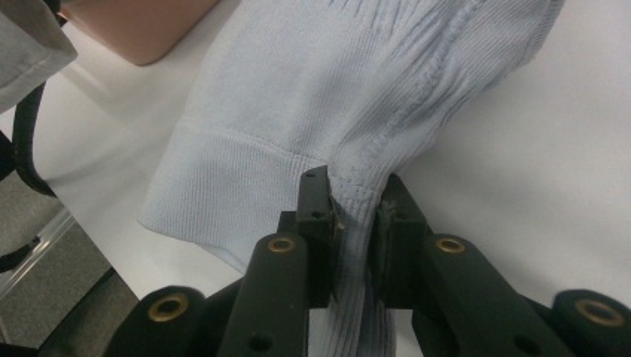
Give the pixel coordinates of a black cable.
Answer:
(23, 140)

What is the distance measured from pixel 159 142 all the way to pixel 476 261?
0.253 m

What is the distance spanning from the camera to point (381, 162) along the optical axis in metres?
0.091

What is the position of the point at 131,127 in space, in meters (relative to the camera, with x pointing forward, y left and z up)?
(0.276, 0.157, 0.044)

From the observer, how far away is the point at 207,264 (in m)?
0.199

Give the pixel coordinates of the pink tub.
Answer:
[140,26]

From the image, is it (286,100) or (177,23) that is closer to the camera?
(286,100)

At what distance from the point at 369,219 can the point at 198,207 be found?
8.6 centimetres

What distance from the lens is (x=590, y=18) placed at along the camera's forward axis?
194 mm

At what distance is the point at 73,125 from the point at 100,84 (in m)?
0.049

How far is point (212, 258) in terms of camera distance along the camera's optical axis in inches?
7.86

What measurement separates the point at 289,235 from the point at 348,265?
0.021 metres

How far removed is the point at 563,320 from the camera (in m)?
0.054

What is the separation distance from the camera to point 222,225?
0.467ft

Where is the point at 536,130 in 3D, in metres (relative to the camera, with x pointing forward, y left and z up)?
(0.175, -0.121, 0.026)

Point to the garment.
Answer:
(357, 95)

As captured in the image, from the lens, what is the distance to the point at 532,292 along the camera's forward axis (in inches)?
5.71

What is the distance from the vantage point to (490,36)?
0.087 m

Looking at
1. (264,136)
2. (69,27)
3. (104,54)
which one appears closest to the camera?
(264,136)

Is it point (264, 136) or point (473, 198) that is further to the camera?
point (473, 198)
